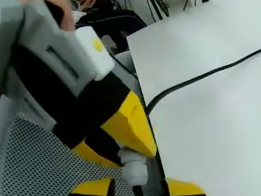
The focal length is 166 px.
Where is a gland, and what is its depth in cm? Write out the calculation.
Pixel: (134, 167)
Opposite edges: (122, 167), (147, 165)
Size in the image = sqrt((147 - 122)^2 + (167 - 165)^2) = 25 px
Physical size ≈ 1.8 cm
Depth = focal length * physical size / size in the image = 166 * 1.8 / 25 = 12.0 cm
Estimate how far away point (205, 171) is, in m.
0.218
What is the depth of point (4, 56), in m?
0.071
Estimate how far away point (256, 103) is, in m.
0.230
